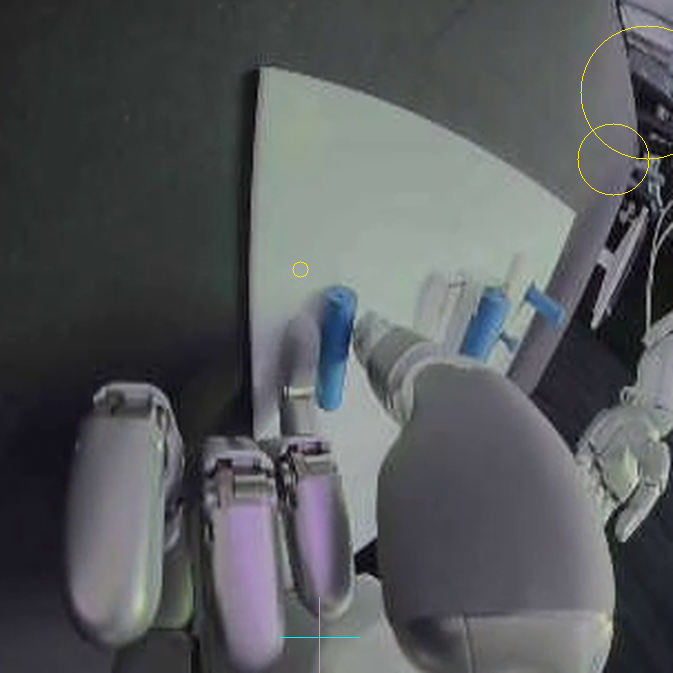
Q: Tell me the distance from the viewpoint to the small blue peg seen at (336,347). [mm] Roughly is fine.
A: 130 millimeters.
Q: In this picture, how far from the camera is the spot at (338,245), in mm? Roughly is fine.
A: The camera is 125 millimeters from the spot at (338,245).
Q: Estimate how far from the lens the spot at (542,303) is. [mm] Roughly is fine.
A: The camera is 257 millimeters from the spot at (542,303).
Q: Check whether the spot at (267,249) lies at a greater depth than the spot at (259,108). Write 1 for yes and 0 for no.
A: 1
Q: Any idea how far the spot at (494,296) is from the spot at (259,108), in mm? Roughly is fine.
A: Around 169 millimeters, point to point.
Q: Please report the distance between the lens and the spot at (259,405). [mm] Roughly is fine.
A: Somewhere near 132 millimeters.
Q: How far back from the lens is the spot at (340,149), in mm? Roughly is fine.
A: 106 millimeters or so.
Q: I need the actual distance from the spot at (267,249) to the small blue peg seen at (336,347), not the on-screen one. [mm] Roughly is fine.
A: Looks like 46 millimeters.
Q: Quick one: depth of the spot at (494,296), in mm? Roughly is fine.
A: Approximately 186 millimeters.
